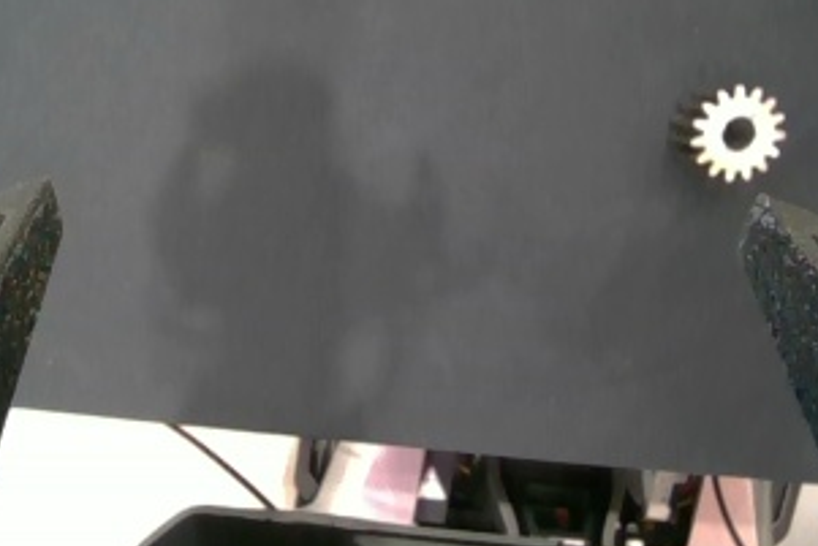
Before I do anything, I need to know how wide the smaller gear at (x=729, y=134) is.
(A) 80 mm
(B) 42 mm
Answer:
B
